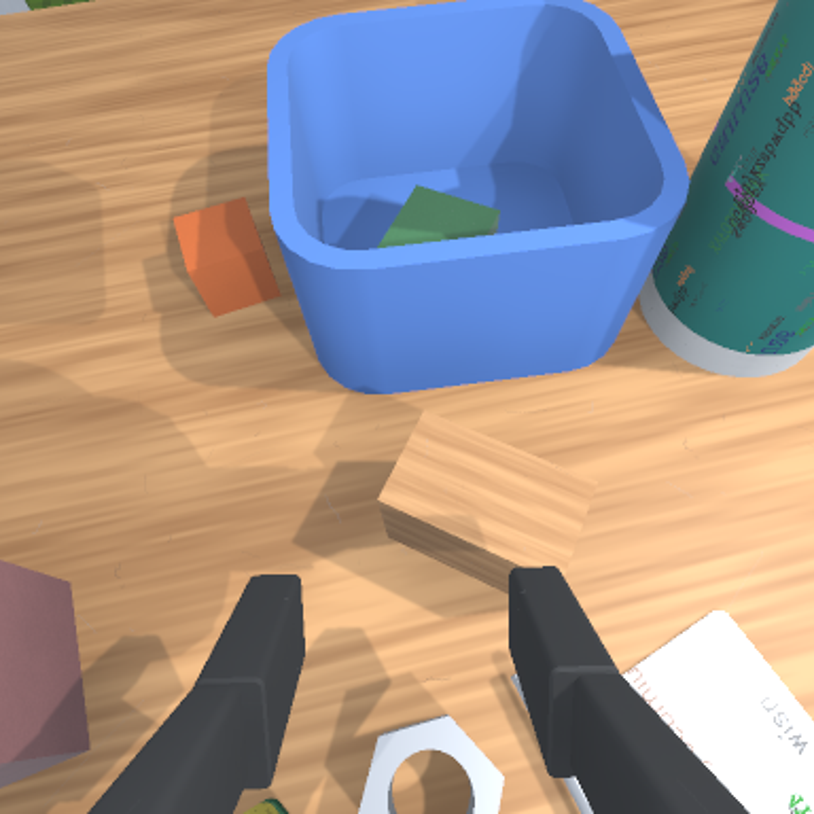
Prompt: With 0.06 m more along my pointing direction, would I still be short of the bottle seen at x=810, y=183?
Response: No

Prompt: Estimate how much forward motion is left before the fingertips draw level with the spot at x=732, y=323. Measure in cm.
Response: Something like 7.5 cm.

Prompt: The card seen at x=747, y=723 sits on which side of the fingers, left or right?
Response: Should be right.

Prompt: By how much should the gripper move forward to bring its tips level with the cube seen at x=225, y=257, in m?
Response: About 0.102 m.

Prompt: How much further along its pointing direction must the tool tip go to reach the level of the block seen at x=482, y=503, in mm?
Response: 32 mm or so.

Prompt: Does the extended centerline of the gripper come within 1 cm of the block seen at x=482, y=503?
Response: No

